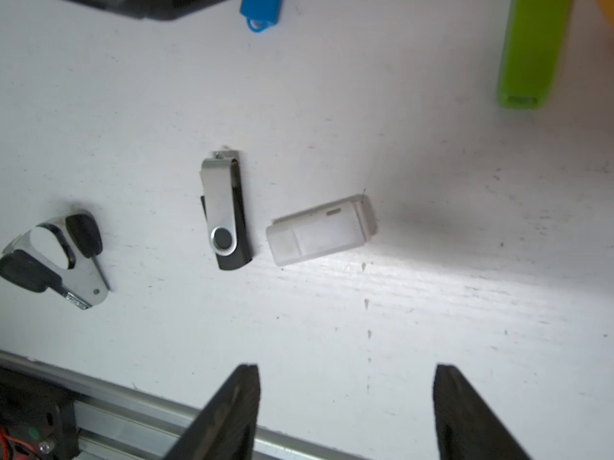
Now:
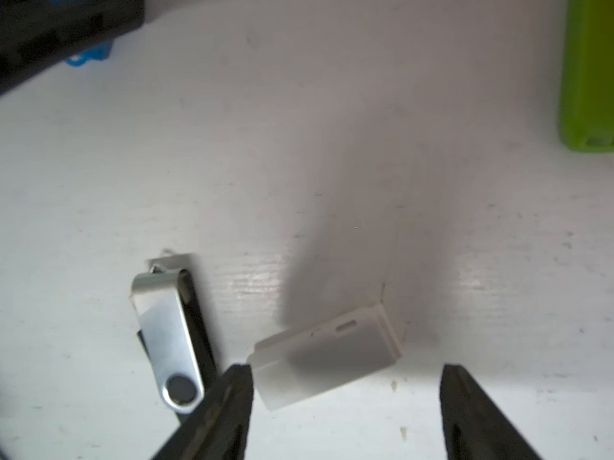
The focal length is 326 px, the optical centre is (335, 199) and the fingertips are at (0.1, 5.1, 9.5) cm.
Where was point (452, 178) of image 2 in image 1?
[418, 118]
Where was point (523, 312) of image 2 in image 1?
[460, 224]
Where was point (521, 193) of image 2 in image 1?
[465, 134]
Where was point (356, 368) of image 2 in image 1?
[338, 243]
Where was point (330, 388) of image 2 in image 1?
[319, 255]
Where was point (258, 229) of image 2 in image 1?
[285, 139]
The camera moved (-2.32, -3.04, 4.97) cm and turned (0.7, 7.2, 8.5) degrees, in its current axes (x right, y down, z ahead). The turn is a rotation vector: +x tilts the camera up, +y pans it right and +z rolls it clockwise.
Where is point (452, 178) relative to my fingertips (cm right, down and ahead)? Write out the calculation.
Same point in image 1: (418, 118)
Lens distortion: small
With the camera's turn undone = (418, 118) rotated by (-0.7, -7.2, -8.5) degrees = (363, 116)
Shift in x = 363 - 452 = -89 px
Pixels from centre = 363 - 335 = 28 px
Depth = (focal length × move right - pixels from centre × move ahead) / shift = (326 × (-2.32) - 28 × 4.97) / (-89) = (-756.32 - 139.16) / (-89) = -895.48 / (-89) = 10.1 cm
Right of the camera = (x - centre x) × depth / focal length = (452 - 335) × 10.1 / 326 = 3.6 cm
Down from the camera = (y - centre y) × depth / focal length = (178 - 199) × 10.1 / 326 = -0.7 cm
From the fingertips = (right, down, depth) - fingertips = (3.6, -0.7, 10.1) - (0.1, 5.1, 9.5) = (3.5, -5.8, 0.6) cm
Is that point where the fingertips would close? no
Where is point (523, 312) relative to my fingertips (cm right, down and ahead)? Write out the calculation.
Same point in image 1: (460, 224)
Lens distortion: small
With the camera's turn undone = (460, 224) rotated by (-0.7, -7.2, -8.5) degrees = (418, 212)
Shift in x = 418 - 523 = -105 px
Pixels from centre = 418 - 335 = 83 px
Depth = (focal length × move right - pixels from centre × move ahead) / shift = (326 × (-2.32) - 83 × 4.97) / (-105) = (-756.32 - 412.51) / (-105) = -1168.83 / (-105) = 11.1 cm
Right of the camera ≈ 6.4 cm
Down from the camera ≈ 3.6 cm
From the fingertips = (right, down, depth) - fingertips = (6.4, 3.6, 11.1) - (0.1, 5.1, 9.5) = (6.3, -1.5, 1.6) cm
Is that point where the fingertips would close? no
